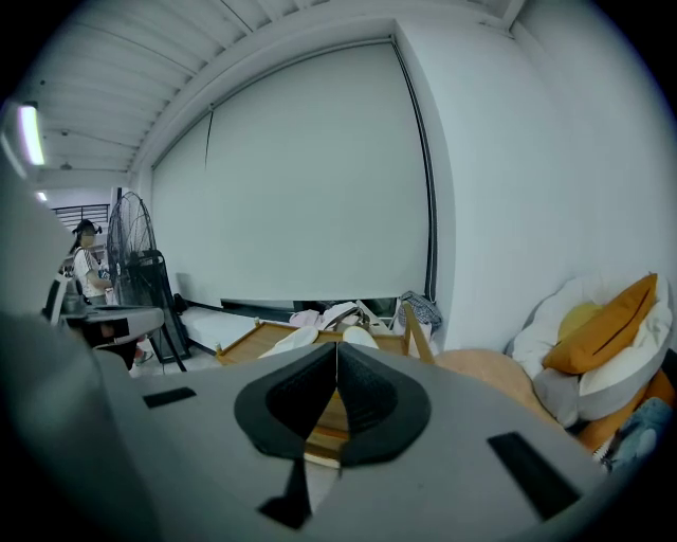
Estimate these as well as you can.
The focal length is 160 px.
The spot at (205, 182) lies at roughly one hundred seven centimetres from the camera.
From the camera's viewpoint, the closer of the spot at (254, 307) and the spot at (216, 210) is the spot at (216, 210).
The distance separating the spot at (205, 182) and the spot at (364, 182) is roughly one hundred thirty-eight centimetres.
